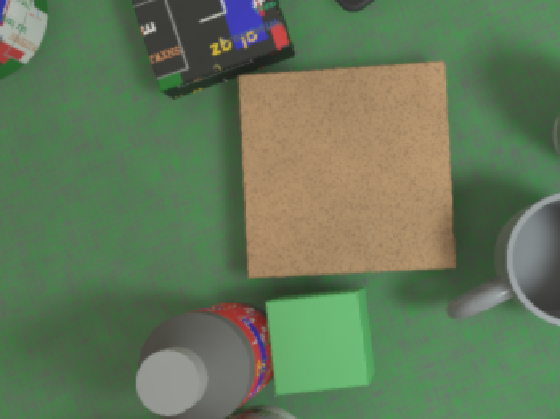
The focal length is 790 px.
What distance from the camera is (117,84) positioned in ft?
1.71

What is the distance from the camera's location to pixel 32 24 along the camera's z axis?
20.09 inches

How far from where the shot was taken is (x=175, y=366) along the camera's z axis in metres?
0.37

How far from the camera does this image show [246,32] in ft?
1.57

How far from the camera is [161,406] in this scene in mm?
369

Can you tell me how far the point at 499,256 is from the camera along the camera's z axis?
1.405 ft

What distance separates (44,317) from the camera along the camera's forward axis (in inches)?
20.52

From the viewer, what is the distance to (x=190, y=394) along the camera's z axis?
1.204 ft

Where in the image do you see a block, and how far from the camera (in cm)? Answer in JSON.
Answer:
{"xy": [320, 341], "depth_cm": 43.4}
